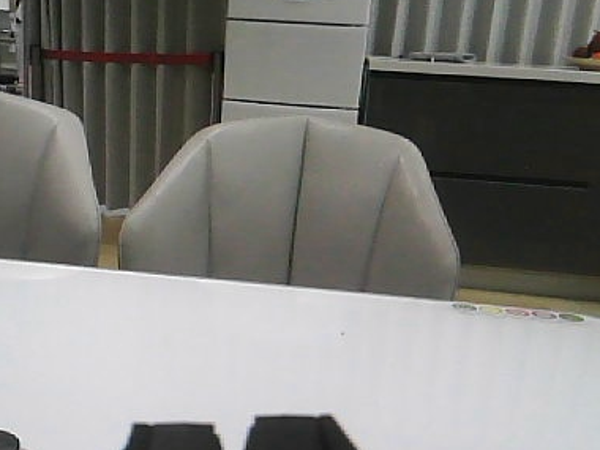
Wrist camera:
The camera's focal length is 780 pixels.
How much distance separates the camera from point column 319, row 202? 117.8 centimetres
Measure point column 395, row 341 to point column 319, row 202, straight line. 45.0 centimetres
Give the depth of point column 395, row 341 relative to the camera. 75.7 centimetres
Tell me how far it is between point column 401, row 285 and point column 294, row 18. 229.8 centimetres
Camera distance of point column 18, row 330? 70.2 centimetres
